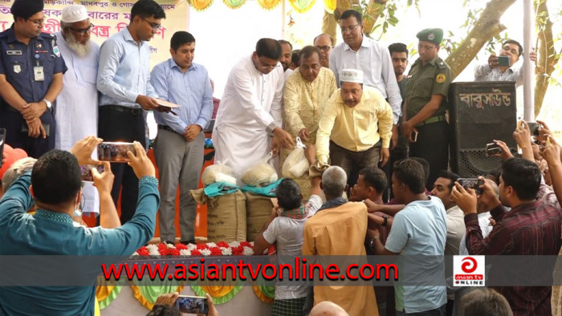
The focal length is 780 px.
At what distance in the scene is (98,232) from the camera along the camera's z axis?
9.94 feet

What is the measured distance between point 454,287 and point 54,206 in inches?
124

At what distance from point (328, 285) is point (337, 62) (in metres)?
2.47

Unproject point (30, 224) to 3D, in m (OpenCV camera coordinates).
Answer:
(-0.95, 0.25, 2.94)

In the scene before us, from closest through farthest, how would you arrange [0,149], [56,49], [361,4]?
1. [0,149]
2. [56,49]
3. [361,4]

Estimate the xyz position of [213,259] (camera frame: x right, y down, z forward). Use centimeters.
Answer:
(-51, 77, 591)

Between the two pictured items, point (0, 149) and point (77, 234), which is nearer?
point (77, 234)

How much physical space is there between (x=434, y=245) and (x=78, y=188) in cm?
286

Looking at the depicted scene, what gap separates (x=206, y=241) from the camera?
6.64 meters

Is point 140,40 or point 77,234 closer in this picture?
point 77,234

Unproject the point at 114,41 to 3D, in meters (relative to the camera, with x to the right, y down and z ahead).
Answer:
(-1.32, -0.93, 6.15)

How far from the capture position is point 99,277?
5.49 m

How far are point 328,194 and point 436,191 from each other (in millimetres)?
827

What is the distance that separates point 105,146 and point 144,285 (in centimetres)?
221

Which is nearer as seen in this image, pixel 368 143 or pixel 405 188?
pixel 405 188

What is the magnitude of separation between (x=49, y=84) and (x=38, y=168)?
3.19 m

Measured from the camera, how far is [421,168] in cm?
517

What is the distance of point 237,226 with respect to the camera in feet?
20.9

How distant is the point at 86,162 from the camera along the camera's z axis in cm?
331

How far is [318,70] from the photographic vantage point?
22.1 feet

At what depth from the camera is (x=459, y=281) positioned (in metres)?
5.17

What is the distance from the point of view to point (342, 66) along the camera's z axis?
7117mm

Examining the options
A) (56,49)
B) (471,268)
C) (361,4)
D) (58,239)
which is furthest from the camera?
(361,4)
